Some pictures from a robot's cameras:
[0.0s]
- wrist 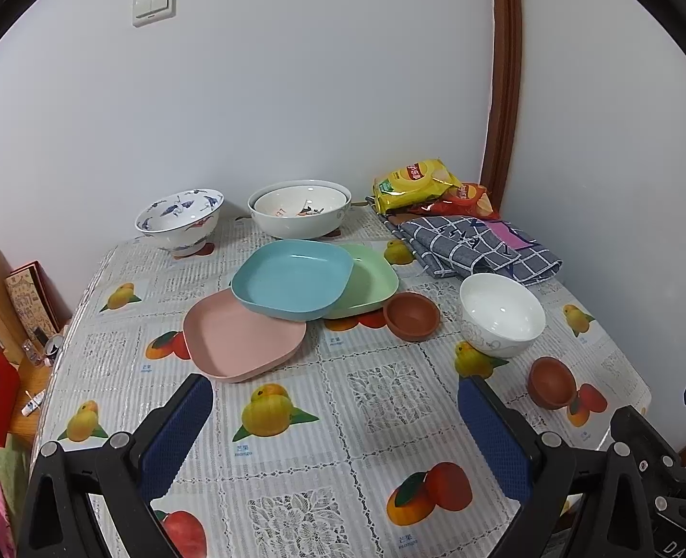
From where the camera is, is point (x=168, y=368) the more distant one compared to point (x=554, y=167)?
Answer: no
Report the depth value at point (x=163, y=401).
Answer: I'd estimate 10.6 inches.
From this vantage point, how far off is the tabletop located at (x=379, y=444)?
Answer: I'd estimate 9.8 inches.
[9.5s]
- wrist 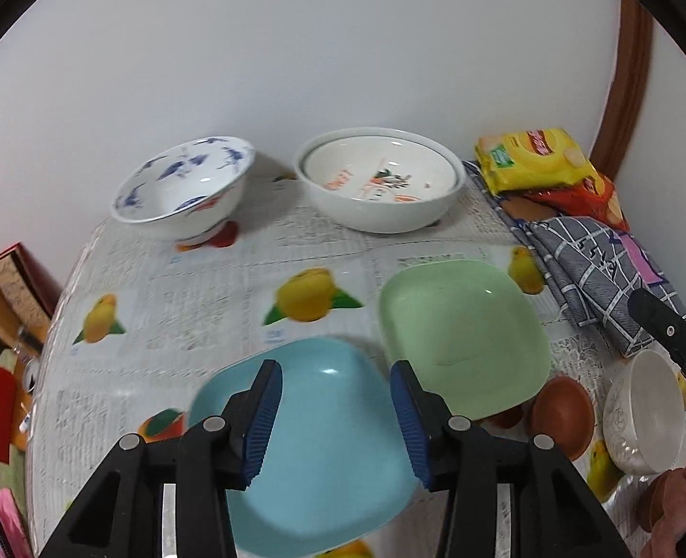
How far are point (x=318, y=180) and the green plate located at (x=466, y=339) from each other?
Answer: It's about 9.6 inches.
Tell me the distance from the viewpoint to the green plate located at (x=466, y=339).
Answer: 9.6 inches or so.
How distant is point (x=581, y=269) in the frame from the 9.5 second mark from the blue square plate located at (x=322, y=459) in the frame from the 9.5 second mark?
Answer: Around 11.7 inches.
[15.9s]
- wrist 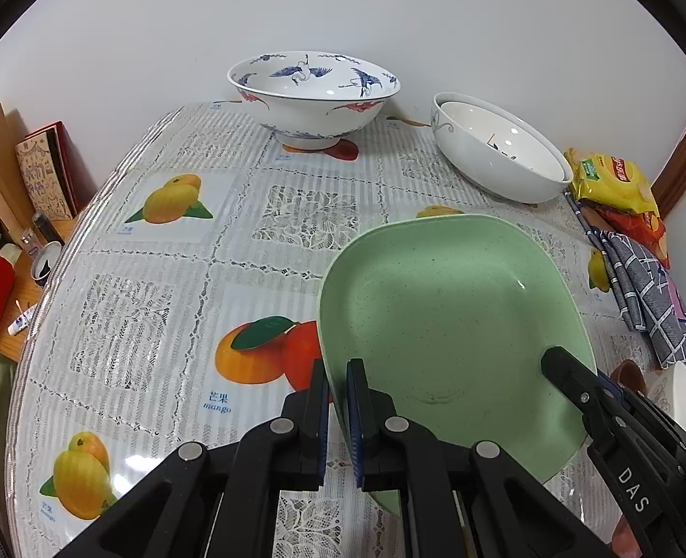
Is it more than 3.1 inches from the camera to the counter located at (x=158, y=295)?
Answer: yes
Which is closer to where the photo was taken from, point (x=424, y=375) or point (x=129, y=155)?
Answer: Point (x=424, y=375).
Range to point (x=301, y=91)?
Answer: Roughly 12.7 inches.
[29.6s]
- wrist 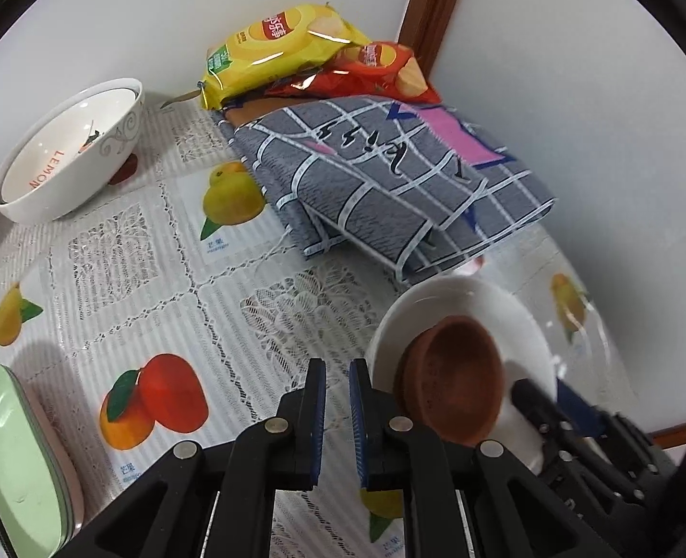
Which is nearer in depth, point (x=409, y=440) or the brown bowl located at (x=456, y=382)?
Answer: Point (x=409, y=440) is closer to the camera.
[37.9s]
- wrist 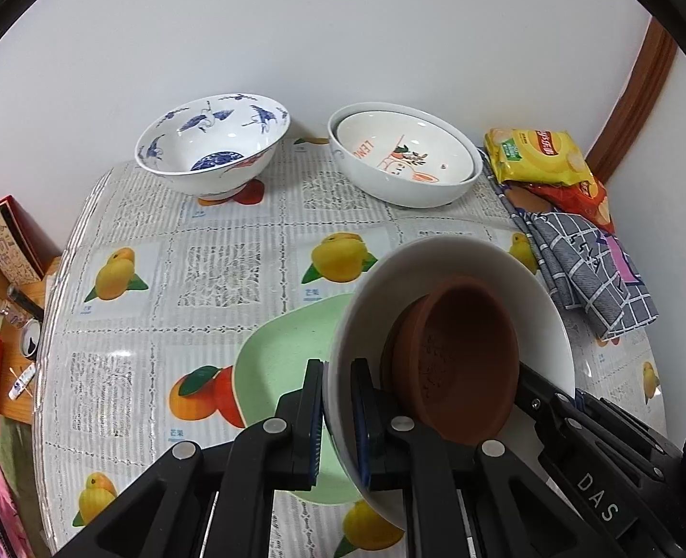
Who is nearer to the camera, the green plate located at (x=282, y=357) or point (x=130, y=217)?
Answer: Closer: the green plate located at (x=282, y=357)
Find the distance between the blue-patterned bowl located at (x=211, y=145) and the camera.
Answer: 13.4 inches.
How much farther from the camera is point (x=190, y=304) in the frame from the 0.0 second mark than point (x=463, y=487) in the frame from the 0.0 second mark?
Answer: 7.2 inches behind.
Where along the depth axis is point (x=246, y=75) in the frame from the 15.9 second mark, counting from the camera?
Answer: Around 10.3 inches.
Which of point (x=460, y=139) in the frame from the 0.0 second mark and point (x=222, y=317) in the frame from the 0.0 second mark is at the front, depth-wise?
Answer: Pretty sure it's point (x=222, y=317) in the frame from the 0.0 second mark.
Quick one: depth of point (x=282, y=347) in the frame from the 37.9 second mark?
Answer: Point (x=282, y=347) in the frame from the 37.9 second mark sits about 8.7 inches away.
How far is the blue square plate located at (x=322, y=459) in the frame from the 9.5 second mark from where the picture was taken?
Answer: Estimated at 6.8 inches.
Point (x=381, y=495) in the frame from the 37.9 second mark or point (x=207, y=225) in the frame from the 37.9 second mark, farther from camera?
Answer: Point (x=207, y=225) in the frame from the 37.9 second mark is deeper.
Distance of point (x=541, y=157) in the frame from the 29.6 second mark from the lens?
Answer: Close to 14.0 inches.
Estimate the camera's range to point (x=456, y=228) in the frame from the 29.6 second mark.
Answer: 9.0 inches or so.
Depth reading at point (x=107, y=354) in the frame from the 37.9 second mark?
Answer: Somewhere near 8.1 inches.
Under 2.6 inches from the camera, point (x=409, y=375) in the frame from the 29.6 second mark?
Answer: no
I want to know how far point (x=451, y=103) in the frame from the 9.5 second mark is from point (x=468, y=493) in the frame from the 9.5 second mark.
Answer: I'd say 18.3 inches.
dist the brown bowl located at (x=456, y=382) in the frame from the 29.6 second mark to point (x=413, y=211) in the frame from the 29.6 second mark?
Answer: Around 3.9 inches, point to point.
